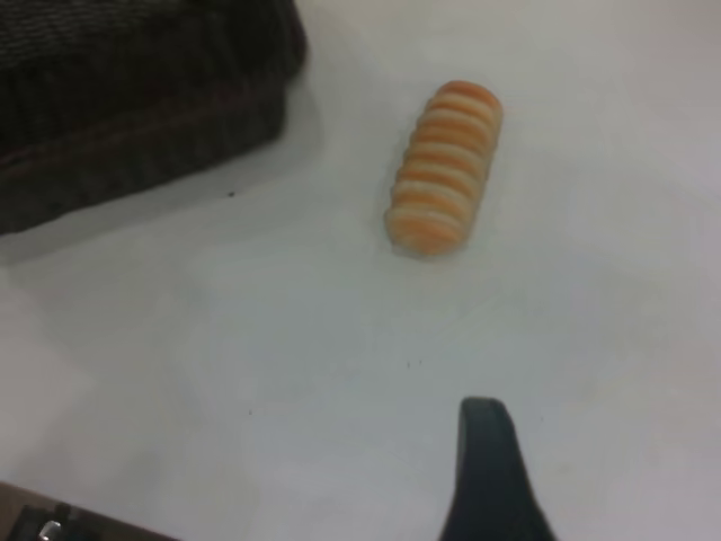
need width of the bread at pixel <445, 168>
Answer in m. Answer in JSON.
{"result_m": 0.063}
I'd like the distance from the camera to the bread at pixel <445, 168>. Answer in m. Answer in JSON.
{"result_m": 0.486}
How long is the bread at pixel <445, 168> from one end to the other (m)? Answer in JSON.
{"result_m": 0.135}
